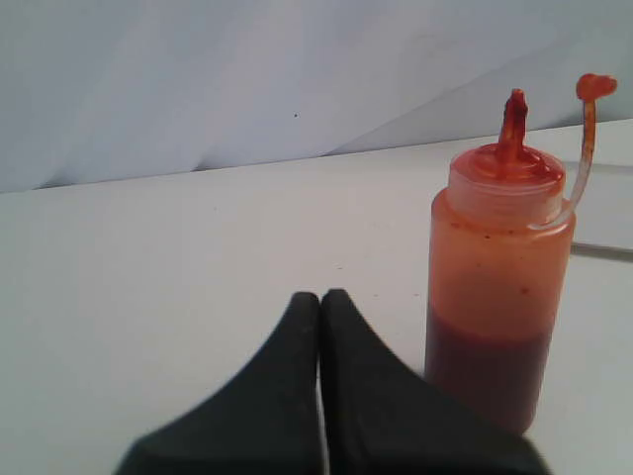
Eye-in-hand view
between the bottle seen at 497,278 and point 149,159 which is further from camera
Point 149,159
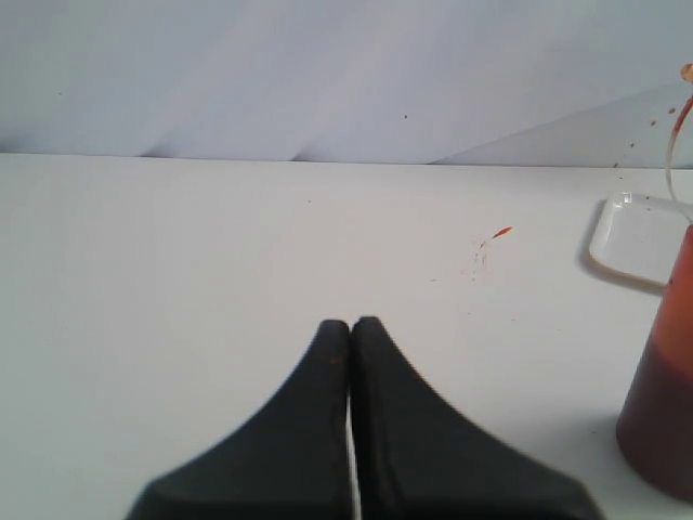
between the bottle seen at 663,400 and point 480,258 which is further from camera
Point 480,258
